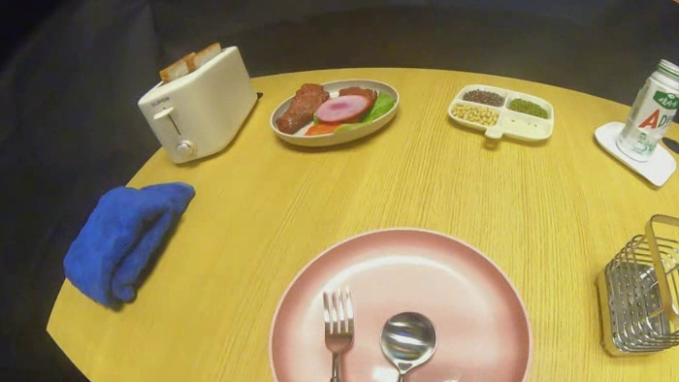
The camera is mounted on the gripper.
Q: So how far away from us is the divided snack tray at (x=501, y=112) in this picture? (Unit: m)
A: Roughly 0.424 m.
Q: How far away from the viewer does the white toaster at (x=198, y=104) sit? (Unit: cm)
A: Roughly 41.5 cm.
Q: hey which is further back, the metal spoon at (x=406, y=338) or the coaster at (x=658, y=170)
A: The coaster.
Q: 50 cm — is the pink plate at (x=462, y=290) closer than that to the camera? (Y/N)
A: Y.
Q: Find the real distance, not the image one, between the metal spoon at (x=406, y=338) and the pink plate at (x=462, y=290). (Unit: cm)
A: Roughly 6.5 cm.
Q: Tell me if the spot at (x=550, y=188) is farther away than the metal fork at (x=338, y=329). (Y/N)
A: Y.
